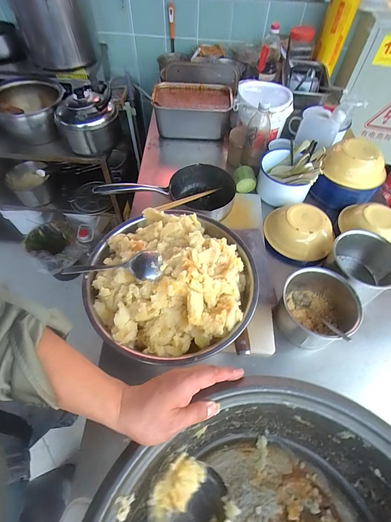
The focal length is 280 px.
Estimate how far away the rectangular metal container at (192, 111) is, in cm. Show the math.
Opposite edges: (152, 104), (233, 104)
Real span parallel to the image plane ≈ 27.6 cm
Apparent span = 233 − 152 = 81 px
Depth = focal length × real span / apparent span = 280 × 27.6 / 81 = 95.4 cm
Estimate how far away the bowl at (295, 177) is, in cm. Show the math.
Opposite edges: (258, 173), (320, 173)
Real span parallel to the image plane ≈ 18.6 cm
Apparent span = 320 − 258 = 62 px
Depth = focal length × real span / apparent span = 280 × 18.6 / 62 = 84.0 cm
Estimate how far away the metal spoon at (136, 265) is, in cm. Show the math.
Opposite edges: (59, 272), (161, 272)
Real span parallel to the image plane ≈ 18.9 cm
Apparent span = 161 − 59 = 102 px
Depth = focal length × real span / apparent span = 280 × 18.9 / 102 = 51.9 cm
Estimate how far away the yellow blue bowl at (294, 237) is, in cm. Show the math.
Opposite edges: (263, 233), (333, 233)
Real span parallel to the image plane ≈ 19.0 cm
Apparent span = 333 − 263 = 70 px
Depth = focal length × real span / apparent span = 280 × 19.0 / 70 = 76.0 cm
